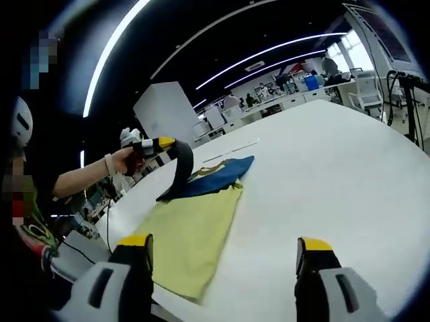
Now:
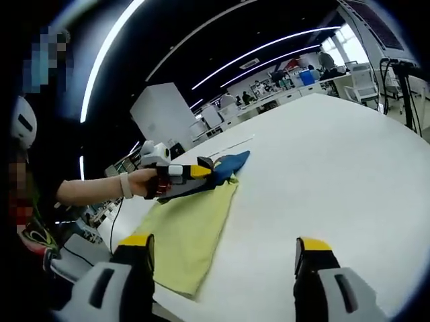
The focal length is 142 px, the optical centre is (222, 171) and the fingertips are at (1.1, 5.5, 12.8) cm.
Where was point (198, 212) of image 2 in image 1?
[202, 215]
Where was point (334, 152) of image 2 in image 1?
[338, 162]
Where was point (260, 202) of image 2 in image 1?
[265, 209]
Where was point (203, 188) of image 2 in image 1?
[207, 191]
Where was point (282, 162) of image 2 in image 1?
[287, 169]
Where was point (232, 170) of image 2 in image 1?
[237, 175]
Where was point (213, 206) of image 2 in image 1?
[217, 210]
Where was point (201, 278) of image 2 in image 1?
[206, 282]
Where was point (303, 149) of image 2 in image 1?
[307, 157]
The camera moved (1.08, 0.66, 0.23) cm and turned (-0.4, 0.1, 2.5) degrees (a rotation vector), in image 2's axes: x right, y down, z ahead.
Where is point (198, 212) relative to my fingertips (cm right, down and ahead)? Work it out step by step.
In image 1: (202, 215)
Lens distortion: small
Corrected for the turn = (202, 215) rotated by (0.4, -0.1, -2.5) degrees = (204, 215)
Parallax in x = 204 - 198 = 6 px, too small to triangulate
Depth by eye ~ 28.2 cm
Right of the camera ~ -5.0 cm
Down from the camera ~ 8.4 cm
From the fingertips = (right, down, depth) - fingertips = (-5.0, 8.4, 28.2) - (1.1, 5.5, 12.8) = (-6.1, 2.9, 15.4) cm
Between the fingers? no
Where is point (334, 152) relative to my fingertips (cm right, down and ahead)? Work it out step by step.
In image 1: (338, 162)
Lens distortion: too large to triangulate
Depth by eye ~ 19.2 cm
Right of the camera ~ 19.8 cm
Down from the camera ~ -3.4 cm
From the fingertips = (right, down, depth) - fingertips = (19.8, -3.4, 19.2) - (1.1, 5.5, 12.8) = (18.7, -8.9, 6.4) cm
Between the fingers? no
